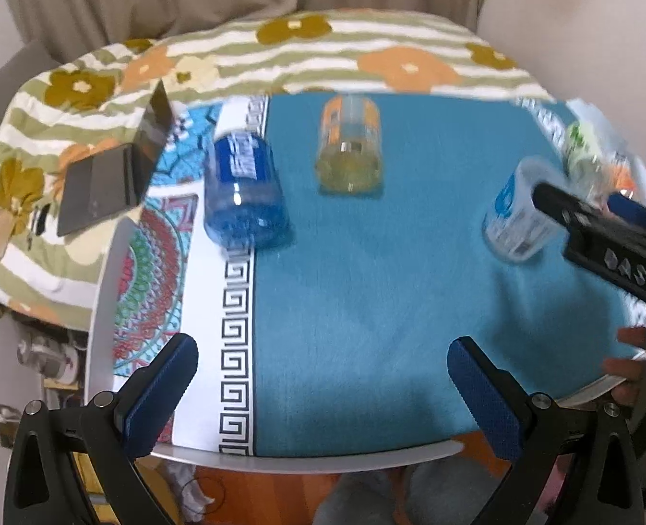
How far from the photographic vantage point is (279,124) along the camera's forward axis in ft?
1.03

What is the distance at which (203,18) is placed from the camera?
35.35 inches

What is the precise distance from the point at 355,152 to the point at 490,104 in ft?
0.92

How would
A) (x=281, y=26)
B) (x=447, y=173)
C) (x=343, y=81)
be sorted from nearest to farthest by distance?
(x=447, y=173) < (x=343, y=81) < (x=281, y=26)

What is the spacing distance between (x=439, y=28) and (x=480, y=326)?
1182 mm

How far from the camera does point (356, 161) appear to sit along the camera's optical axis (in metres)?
0.23

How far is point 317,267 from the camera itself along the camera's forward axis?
0.24 meters

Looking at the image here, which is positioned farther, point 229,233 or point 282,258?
point 282,258

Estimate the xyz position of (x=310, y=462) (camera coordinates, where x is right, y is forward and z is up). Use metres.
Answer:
(-0.008, 0.158, -0.129)

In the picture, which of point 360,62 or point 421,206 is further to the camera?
point 360,62

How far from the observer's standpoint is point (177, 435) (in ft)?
0.58

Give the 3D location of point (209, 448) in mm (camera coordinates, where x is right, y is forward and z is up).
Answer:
(-81, 171, -135)

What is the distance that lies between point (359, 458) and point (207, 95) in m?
0.84

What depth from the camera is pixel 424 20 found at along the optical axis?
0.85 m

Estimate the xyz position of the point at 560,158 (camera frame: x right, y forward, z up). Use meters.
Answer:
(0.324, 0.288, 0.139)

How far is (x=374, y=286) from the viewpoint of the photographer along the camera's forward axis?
8.97 inches

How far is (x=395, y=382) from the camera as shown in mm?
195

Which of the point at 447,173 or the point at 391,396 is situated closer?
the point at 391,396

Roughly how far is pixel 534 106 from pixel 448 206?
0.32 m

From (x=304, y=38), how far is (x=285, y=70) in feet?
0.68

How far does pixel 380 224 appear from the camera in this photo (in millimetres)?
252

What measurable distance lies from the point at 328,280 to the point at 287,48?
33.26 inches

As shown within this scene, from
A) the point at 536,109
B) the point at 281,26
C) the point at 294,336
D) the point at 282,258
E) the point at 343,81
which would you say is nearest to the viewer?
the point at 294,336
